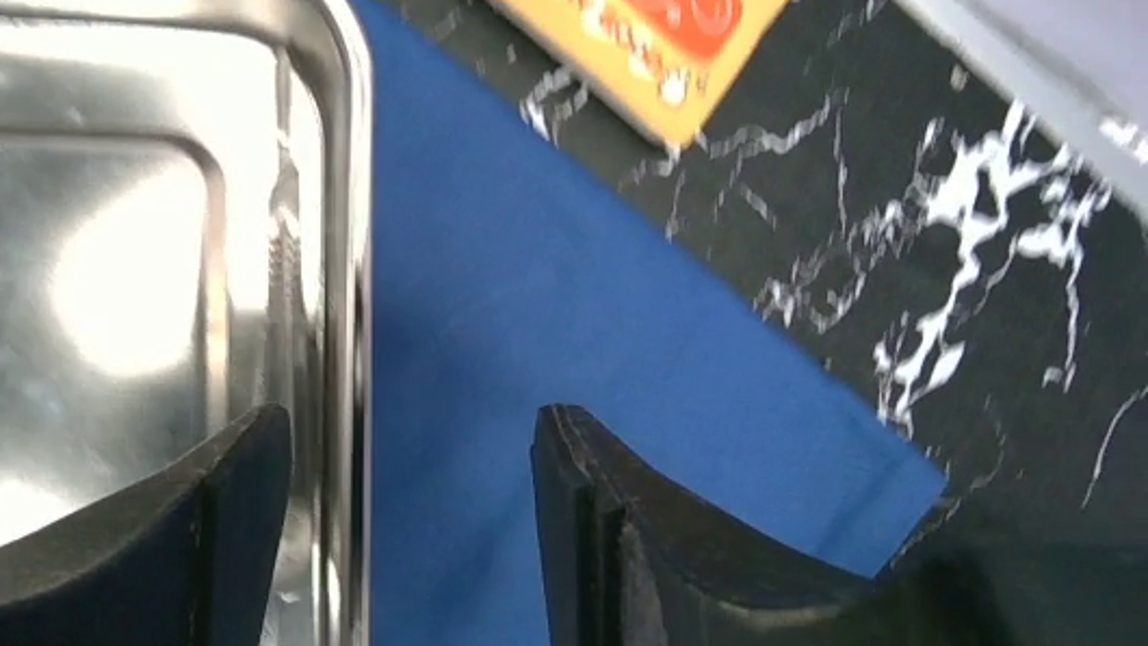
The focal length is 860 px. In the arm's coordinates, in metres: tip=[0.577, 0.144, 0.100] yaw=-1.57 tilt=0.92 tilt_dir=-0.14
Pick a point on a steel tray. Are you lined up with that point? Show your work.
Steel tray: at (68, 146)
Going straight down, the gripper lands at: (368, 396)
Offset right in the image ≈ -0.073 m
Offset up in the image ≈ 0.061 m
Image right, in the arm's axes = (cos(yaw), sin(yaw)) = (cos(-1.57), sin(-1.57)) = (0.001, -1.000)
Image up, in the arm's axes = (-sin(yaw), cos(yaw)) = (1.000, 0.001)
Move = offset right × image right + offset up × image up = -0.073 × (0.001, -1.000) + 0.061 × (1.000, 0.001) = (0.061, 0.073) m
Target = tip + move = (0.577, 0.144) + (0.061, 0.073) = (0.638, 0.217) m
Length of the move = √(0.061² + 0.073²) = 0.095 m
Lined up (within 0.02 m)? 0.095 ≥ 0.02, so no
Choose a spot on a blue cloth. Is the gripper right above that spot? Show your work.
Blue cloth: at (529, 293)
Going straight down, the gripper lands at: (368, 396)
Offset right in the image ≈ 0.043 m
Offset up in the image ≈ 0.027 m
Image right, in the arm's axes = (cos(yaw), sin(yaw)) = (cos(-1.57), sin(-1.57)) = (0.001, -1.000)
Image up, in the arm's axes = (-sin(yaw), cos(yaw)) = (1.000, 0.001)
Move = offset right × image right + offset up × image up = 0.043 × (0.001, -1.000) + 0.027 × (1.000, 0.001) = (0.027, -0.043) m
Target = tip + move = (0.577, 0.144) + (0.027, -0.043) = (0.604, 0.101) m
Length of the move = √(0.027² + (-0.043)²) = 0.051 m
Lined up (within 0.02 m)? 0.051 ≥ 0.02, so no
